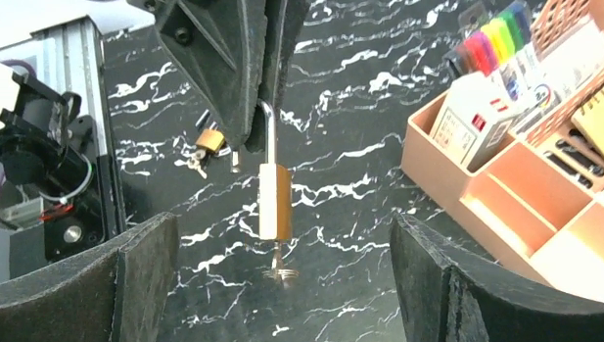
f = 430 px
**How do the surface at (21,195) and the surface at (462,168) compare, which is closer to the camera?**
the surface at (462,168)

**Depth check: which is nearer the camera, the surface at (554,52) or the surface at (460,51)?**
the surface at (460,51)

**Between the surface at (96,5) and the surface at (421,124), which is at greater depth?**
the surface at (96,5)

